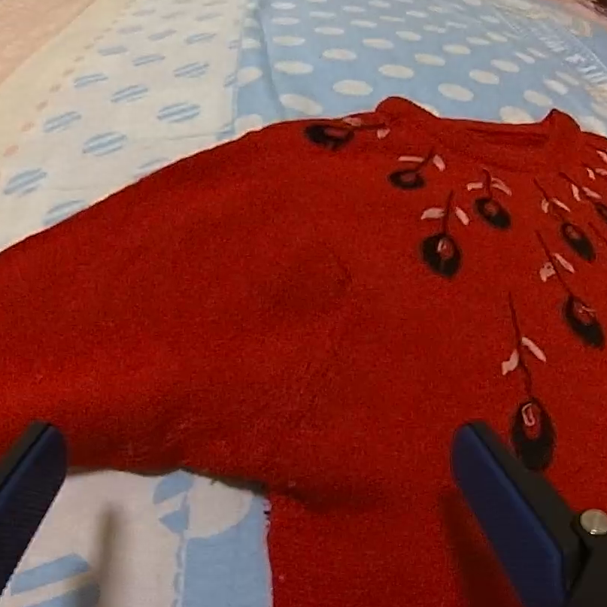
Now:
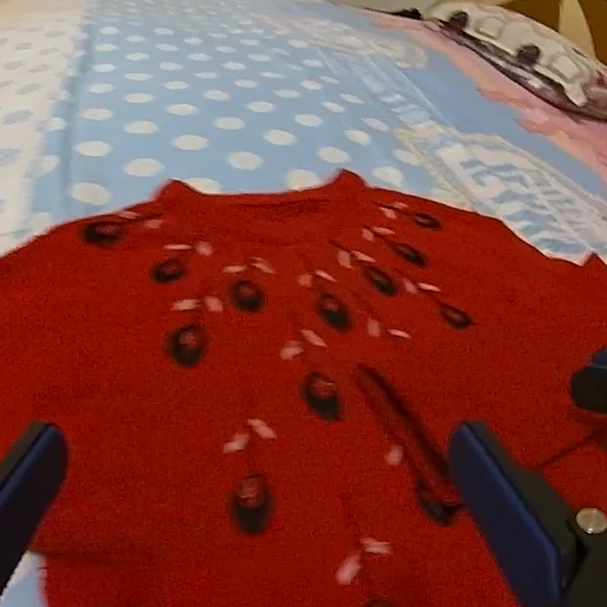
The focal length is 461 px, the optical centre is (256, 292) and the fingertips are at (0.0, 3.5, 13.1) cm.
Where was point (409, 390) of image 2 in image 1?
out of view
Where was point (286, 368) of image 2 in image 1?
[545, 289]
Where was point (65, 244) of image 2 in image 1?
[287, 141]
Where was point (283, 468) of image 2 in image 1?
[559, 396]
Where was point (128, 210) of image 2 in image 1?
[352, 118]
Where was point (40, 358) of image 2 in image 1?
[265, 256]
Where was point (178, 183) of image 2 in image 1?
[400, 99]
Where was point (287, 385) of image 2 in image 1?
[549, 306]
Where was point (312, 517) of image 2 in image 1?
[591, 453]
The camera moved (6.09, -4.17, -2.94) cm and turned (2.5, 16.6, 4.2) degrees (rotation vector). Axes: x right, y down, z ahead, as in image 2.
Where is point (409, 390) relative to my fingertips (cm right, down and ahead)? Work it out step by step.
Same point in image 1: out of view, so can't triangulate
Depth ≈ 24.4 cm
Right of the camera ≈ 8.6 cm
Down from the camera ≈ 5.5 cm
Offset = (right, down, depth) - fingertips = (8.6, 5.5, 24.4) - (0.0, 3.5, 13.1) = (8.6, 2.0, 11.3) cm
Between the fingers? no
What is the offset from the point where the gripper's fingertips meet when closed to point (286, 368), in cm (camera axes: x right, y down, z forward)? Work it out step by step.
Same point in image 1: (545, 289)
Lens distortion: too large to triangulate
Depth ≈ 24.6 cm
Right of the camera = (x - centre x) * depth / focal length = (286 - 256) * 24.6 / 461 = 1.6 cm
Down from the camera = (y - centre y) * depth / focal length = (368 - 292) * 24.6 / 461 = 4.1 cm
Offset = (right, down, depth) - fingertips = (1.6, 4.1, 24.6) - (0.0, 3.5, 13.1) = (1.6, 0.6, 11.5) cm
Between the fingers? no
